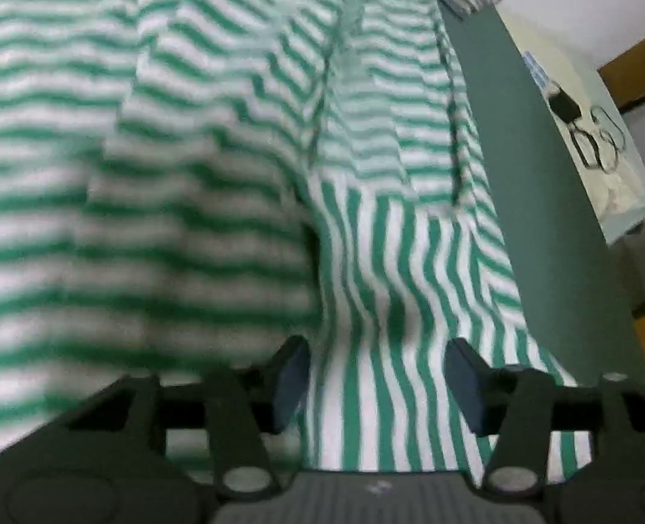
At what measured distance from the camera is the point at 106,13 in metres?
0.201

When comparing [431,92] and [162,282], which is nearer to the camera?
[162,282]

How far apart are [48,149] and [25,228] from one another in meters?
0.038

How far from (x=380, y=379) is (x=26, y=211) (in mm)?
171

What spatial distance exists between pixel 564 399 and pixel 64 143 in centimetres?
20.4

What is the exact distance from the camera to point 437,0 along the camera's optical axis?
409 mm

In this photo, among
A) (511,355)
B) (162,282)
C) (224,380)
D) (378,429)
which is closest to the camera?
(224,380)

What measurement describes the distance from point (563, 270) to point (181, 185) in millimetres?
314

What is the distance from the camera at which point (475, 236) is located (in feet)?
0.903

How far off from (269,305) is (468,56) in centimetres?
34.1

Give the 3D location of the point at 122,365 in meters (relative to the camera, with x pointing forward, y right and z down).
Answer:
(0.149, -0.072, 0.037)

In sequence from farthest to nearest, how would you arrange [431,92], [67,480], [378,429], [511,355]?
[431,92] > [511,355] > [378,429] > [67,480]

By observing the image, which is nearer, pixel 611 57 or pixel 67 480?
pixel 67 480

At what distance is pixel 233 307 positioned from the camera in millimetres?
179

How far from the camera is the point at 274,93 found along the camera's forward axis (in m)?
0.219

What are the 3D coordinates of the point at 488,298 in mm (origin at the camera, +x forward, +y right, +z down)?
(256, 97, 22)

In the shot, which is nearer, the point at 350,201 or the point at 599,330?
the point at 350,201

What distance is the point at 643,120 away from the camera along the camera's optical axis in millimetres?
1905

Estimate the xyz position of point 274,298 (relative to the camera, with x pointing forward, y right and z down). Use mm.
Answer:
(189, -20, 15)

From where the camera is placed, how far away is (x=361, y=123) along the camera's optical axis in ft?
0.838

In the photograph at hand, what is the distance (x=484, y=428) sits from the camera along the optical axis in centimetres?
10.3

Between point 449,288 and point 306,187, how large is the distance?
9.6 centimetres

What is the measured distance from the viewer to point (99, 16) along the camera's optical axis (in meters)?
0.199
